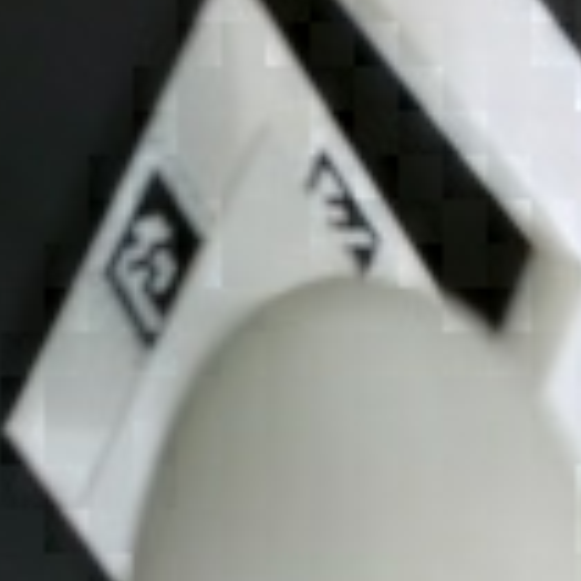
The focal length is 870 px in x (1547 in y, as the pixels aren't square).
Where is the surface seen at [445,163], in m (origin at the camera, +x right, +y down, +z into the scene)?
(0.040, -0.018, 0.230)

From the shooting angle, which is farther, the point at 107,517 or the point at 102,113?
the point at 102,113

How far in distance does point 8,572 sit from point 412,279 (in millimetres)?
111

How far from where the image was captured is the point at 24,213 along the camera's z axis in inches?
8.40

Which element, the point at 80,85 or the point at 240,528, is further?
the point at 80,85

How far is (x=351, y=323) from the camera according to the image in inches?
4.02

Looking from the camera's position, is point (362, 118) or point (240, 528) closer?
point (240, 528)

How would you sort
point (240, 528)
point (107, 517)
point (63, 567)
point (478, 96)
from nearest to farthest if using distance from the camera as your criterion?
point (240, 528) < point (107, 517) < point (478, 96) < point (63, 567)

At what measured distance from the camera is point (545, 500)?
0.10 metres

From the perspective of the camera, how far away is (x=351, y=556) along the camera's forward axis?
0.10m

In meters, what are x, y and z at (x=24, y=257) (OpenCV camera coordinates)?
(-0.066, -0.005, 0.214)

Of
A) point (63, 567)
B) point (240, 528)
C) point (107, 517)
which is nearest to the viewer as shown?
point (240, 528)

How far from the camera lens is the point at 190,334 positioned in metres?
0.16

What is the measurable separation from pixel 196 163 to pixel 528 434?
0.12 m

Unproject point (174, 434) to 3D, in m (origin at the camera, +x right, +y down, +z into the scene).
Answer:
(-0.014, 0.010, 0.103)

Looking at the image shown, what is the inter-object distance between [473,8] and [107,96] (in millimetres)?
87

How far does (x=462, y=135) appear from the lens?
0.703 feet

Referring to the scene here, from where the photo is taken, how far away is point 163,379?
6.34 inches

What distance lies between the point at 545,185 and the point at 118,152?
0.10m

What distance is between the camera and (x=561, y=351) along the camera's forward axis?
209 mm

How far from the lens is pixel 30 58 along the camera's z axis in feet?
0.69

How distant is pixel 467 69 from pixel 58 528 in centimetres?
11.8
